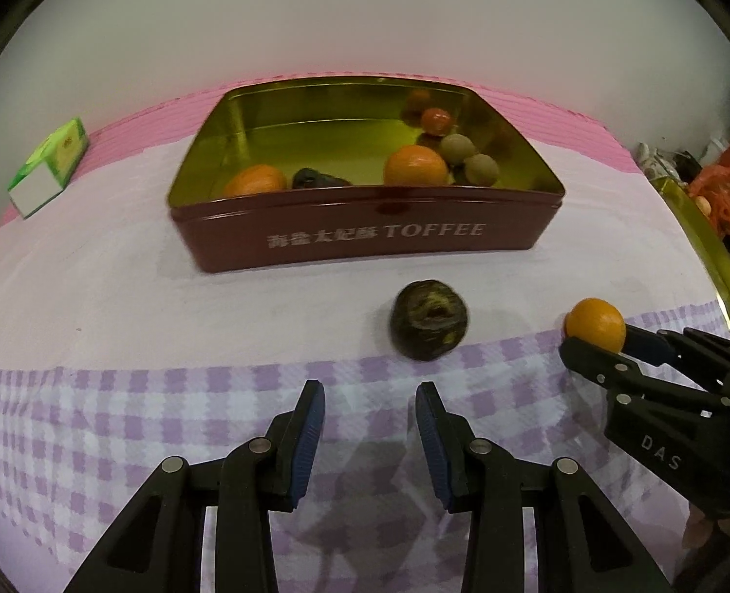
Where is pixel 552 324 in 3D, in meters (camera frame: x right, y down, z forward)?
(0.116, 0.016, 0.159)

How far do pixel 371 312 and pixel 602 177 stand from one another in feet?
1.23

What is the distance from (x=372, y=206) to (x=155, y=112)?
15.98 inches

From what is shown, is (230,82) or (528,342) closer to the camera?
(528,342)

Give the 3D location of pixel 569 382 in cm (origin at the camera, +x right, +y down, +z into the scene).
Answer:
(11.8, 4.8, 13.9)

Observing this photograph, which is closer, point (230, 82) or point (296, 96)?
point (296, 96)

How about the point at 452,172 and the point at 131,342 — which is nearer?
the point at 131,342

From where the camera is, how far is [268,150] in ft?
0.75

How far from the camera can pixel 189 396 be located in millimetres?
123

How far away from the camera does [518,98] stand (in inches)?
14.17

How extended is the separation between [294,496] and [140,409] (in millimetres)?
111

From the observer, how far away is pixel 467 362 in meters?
0.14

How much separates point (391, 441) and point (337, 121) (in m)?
0.28

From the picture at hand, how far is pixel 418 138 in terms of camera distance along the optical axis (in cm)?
25.4

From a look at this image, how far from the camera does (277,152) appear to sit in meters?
0.23

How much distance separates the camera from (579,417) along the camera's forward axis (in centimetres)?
12.9

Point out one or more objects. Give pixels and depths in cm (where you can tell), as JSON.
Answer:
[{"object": "gold tin lid", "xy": [703, 244]}, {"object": "dark wrinkled fruit", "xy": [429, 320], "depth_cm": 13.1}, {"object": "dark red TOFFEE tin", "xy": [367, 239], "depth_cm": 16.0}]

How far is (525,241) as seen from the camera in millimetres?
180
